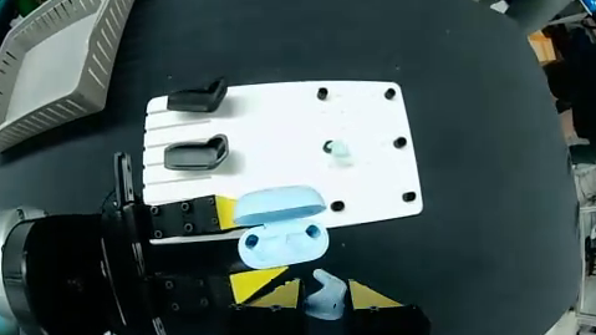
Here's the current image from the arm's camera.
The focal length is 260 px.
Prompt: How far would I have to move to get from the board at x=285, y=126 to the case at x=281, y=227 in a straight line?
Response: about 0.151m

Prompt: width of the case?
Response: about 0.041m

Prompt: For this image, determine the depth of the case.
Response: about 0.139m

